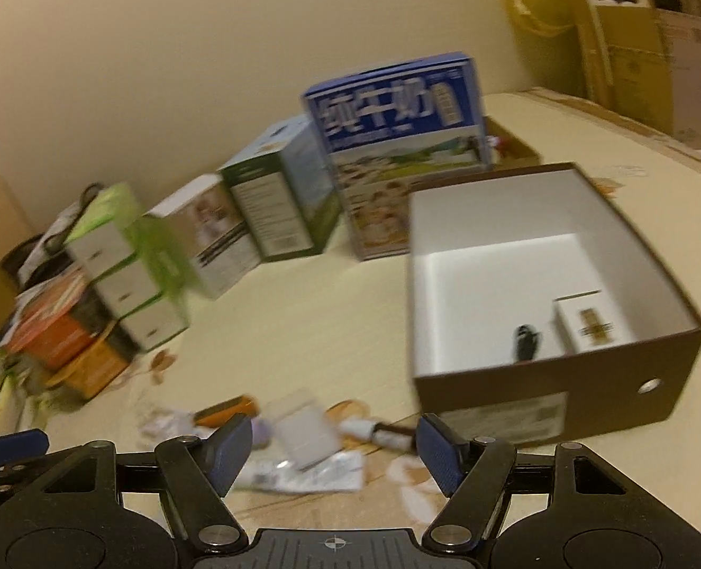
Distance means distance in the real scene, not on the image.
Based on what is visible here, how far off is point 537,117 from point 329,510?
1.110 metres

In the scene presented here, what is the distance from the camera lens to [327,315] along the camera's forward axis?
557 mm

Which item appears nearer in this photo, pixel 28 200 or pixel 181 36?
pixel 181 36

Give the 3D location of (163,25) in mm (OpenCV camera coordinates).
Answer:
(-579, -857, 968)

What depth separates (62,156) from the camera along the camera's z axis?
1109 mm

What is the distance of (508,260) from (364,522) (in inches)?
15.63

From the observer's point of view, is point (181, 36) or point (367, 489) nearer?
point (367, 489)

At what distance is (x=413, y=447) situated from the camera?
0.338 m

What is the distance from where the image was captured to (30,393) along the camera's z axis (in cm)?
57.8

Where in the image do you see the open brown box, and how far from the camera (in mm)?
(600, 405), 265 mm

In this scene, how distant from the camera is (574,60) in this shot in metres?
1.163

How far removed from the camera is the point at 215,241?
0.667 m

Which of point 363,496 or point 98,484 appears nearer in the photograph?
point 98,484

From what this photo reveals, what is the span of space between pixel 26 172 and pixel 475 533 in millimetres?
1705

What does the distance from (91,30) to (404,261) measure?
50.90 inches

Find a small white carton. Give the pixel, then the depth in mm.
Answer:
(587, 326), 353 mm

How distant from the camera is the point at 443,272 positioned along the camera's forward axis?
21.84 inches

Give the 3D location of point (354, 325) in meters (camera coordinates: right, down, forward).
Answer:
(0.005, 0.054, 0.523)

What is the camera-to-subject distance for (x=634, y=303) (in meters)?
0.351
